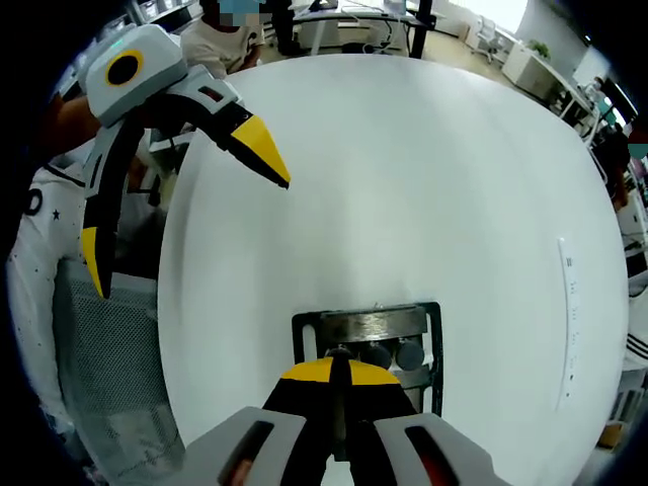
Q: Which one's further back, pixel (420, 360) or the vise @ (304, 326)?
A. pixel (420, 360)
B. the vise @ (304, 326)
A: B. the vise @ (304, 326)
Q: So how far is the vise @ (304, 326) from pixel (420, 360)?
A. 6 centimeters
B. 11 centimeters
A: B. 11 centimeters
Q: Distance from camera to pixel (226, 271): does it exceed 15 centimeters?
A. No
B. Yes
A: B. Yes
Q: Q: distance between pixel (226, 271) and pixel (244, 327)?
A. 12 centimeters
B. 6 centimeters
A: B. 6 centimeters
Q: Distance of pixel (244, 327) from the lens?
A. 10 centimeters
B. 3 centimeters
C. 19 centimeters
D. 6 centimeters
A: C. 19 centimeters
